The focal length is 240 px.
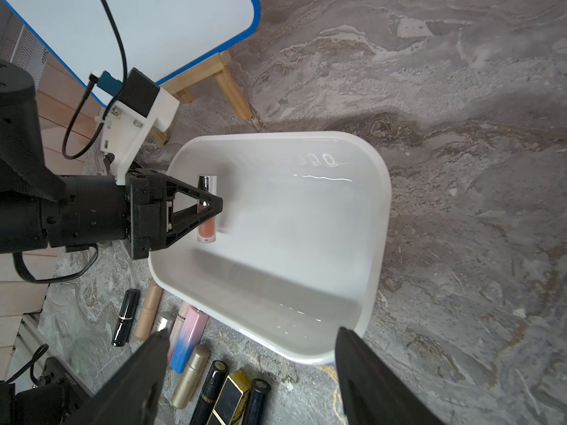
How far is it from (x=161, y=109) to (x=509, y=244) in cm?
28.4

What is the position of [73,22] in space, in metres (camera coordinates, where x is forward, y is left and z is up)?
(0.253, 0.253, 0.213)

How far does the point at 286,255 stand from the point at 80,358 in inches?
16.99

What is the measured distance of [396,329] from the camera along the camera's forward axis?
20.6 centimetres

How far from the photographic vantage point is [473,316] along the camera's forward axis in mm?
190

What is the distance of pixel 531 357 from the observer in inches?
6.88

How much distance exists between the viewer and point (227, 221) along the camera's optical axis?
305mm

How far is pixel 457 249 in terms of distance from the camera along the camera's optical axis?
202mm

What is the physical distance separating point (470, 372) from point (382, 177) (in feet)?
0.460

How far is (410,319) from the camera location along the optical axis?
20.4 centimetres

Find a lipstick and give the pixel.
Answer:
(207, 225)

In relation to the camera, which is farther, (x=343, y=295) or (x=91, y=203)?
(x=343, y=295)

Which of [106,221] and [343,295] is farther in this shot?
[343,295]

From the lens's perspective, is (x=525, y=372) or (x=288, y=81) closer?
(x=525, y=372)

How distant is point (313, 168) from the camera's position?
0.832ft

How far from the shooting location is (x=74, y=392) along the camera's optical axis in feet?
1.148

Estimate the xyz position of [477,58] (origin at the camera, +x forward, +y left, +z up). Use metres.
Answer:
(0.225, -0.165, 0.123)

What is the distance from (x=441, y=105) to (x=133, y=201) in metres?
0.273
